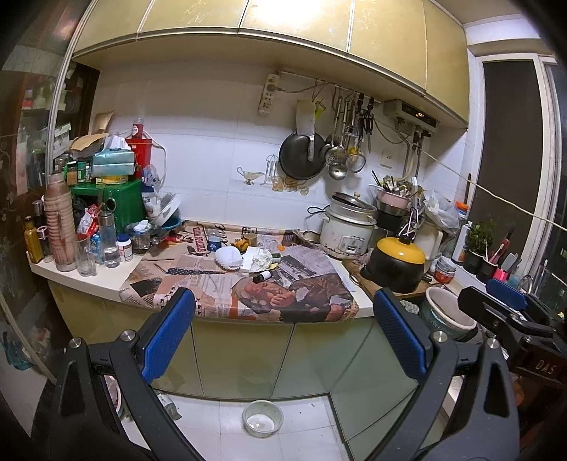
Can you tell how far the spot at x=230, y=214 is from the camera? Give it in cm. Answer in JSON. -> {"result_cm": 107.4}
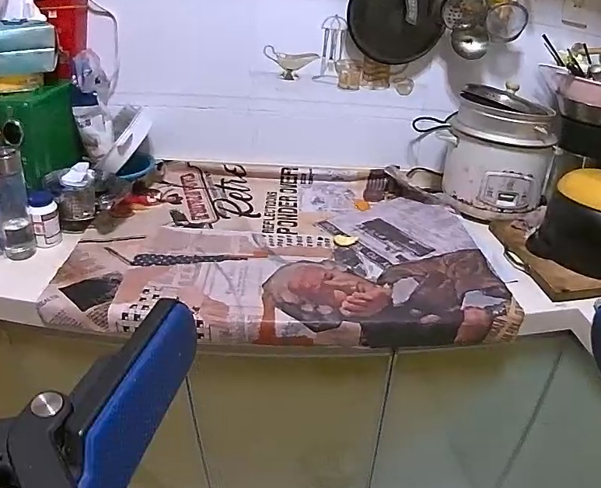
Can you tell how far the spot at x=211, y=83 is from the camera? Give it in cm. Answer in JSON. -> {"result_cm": 108.2}
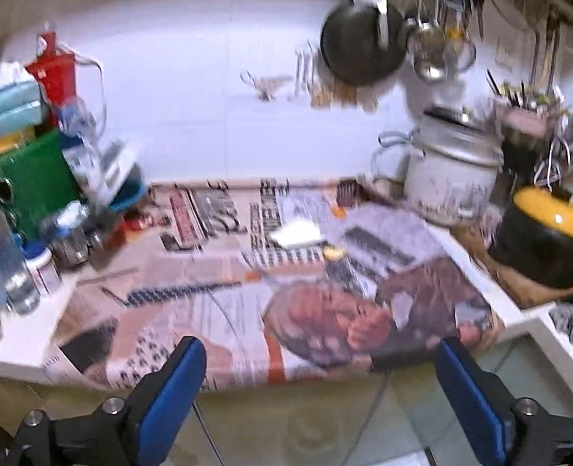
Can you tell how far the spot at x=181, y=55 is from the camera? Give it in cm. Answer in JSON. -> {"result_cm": 66.9}
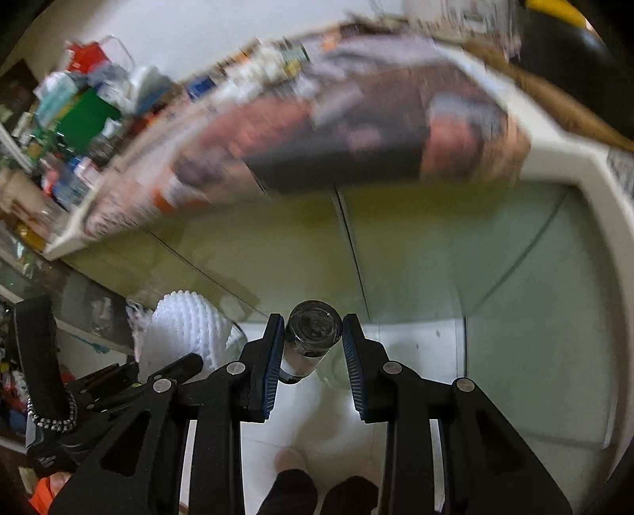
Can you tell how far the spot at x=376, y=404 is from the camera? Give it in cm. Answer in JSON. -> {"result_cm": 6.4}
